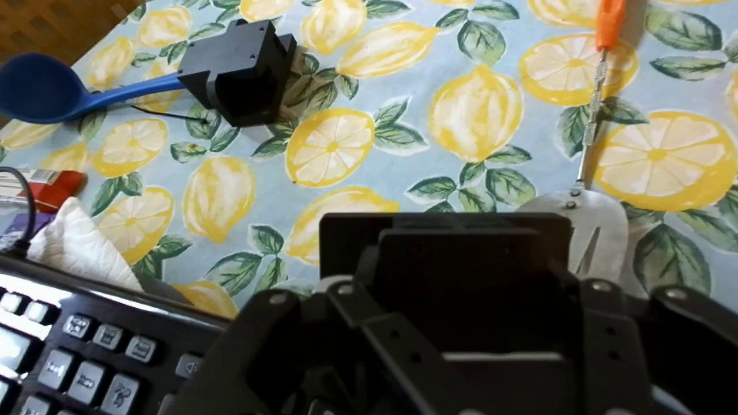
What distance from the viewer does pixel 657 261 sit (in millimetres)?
239

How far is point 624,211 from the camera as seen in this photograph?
0.254 metres

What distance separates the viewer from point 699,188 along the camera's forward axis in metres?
0.251

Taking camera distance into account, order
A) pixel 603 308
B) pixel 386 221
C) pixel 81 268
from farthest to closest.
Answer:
pixel 81 268
pixel 386 221
pixel 603 308

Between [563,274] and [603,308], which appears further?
[563,274]

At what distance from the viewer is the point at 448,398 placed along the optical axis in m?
0.073

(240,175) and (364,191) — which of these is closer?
(364,191)

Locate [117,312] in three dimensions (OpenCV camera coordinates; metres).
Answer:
(-0.112, 0.045, 0.187)

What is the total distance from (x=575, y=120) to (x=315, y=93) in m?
0.217

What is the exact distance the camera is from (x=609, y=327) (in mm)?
96

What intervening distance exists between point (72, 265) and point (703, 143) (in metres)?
0.377

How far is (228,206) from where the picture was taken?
351 millimetres

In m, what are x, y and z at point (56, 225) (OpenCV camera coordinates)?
(-0.176, 0.008, 0.235)

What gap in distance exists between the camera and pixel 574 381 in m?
0.087

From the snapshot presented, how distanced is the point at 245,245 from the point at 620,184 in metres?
0.264

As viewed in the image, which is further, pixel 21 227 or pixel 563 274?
pixel 21 227

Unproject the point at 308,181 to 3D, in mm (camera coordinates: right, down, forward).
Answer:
(-51, -23, 338)

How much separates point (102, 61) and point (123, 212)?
0.256 meters

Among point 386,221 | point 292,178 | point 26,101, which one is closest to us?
point 386,221

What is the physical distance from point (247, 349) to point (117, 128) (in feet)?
1.444

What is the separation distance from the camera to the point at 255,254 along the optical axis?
320 millimetres

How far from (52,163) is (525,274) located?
498 millimetres

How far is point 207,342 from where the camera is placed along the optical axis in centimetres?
16.8
